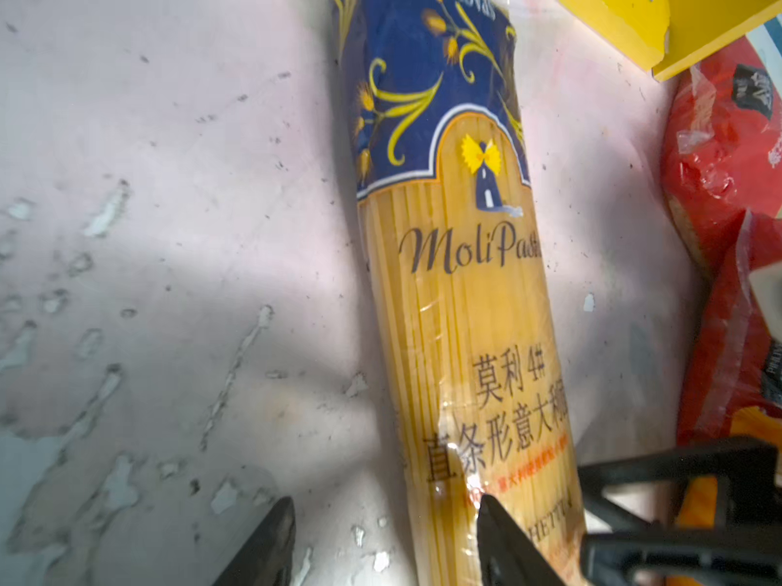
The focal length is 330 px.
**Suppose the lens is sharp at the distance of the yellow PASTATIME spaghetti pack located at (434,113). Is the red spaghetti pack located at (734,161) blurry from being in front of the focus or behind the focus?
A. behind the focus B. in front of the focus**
A

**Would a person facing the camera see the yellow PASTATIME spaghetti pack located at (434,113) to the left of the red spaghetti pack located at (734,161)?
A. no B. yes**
A

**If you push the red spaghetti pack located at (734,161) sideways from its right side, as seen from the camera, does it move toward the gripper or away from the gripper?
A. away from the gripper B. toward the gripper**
B

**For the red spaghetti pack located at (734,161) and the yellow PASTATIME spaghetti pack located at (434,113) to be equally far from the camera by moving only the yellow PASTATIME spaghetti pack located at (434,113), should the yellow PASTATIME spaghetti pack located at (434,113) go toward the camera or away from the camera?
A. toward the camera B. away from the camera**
B

